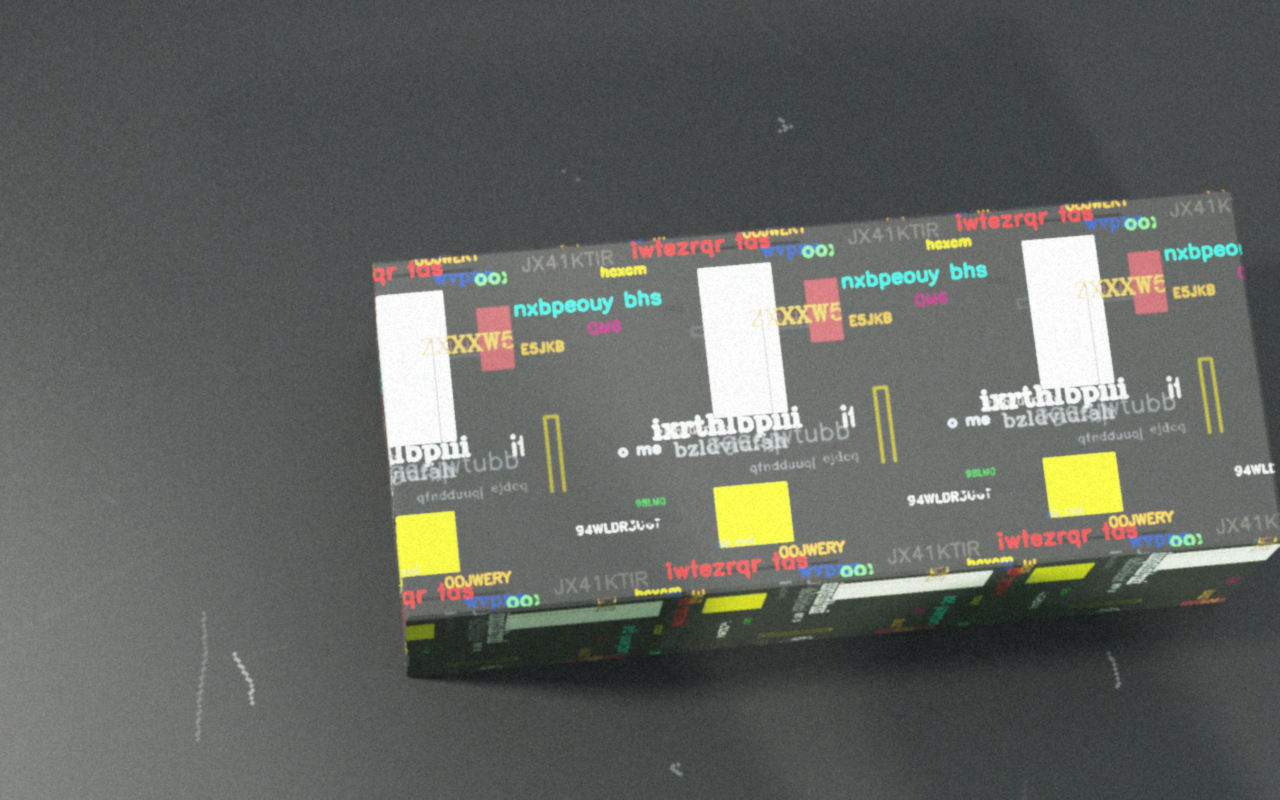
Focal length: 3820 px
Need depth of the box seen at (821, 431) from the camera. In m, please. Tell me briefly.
0.797 metres or so.

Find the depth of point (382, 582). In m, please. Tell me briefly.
Estimated at 0.850 metres.

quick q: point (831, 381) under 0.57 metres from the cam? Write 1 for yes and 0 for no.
0

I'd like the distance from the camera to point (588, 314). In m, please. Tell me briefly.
Estimated at 0.800 metres.

